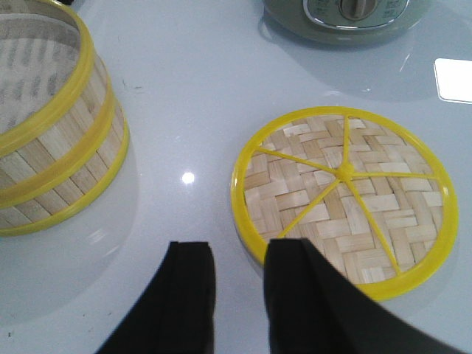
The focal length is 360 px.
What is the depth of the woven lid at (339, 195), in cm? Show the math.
Real span ≈ 21.6 cm
Endpoints: (237, 163), (456, 232)
Apparent span = sqrt((456 - 237)^2 + (232 - 163)^2) = 230 px
Depth = focal length * real span / apparent span = 360 * 21.6 / 230 = 33.8 cm
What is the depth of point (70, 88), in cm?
30.3
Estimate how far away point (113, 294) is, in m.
0.335
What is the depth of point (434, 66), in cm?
48.3
